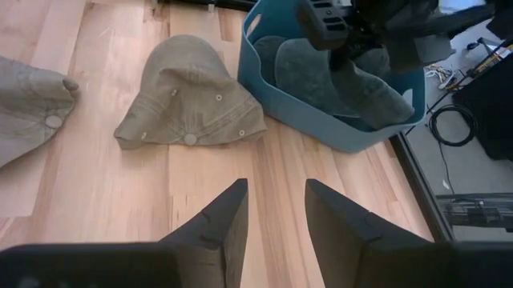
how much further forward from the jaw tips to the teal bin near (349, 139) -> Around 26.4 centimeters to go.
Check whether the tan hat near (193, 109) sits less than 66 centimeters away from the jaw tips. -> yes
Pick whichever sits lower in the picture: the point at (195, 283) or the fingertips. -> In the picture, the point at (195, 283) appears lower than the fingertips.
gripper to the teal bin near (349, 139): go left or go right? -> It's right for the teal bin near (349, 139).
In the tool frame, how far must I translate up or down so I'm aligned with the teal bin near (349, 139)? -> It's 7.0 centimeters down.
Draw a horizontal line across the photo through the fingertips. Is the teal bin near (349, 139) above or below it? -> In the photo, the teal bin near (349, 139) is above the fingertips.
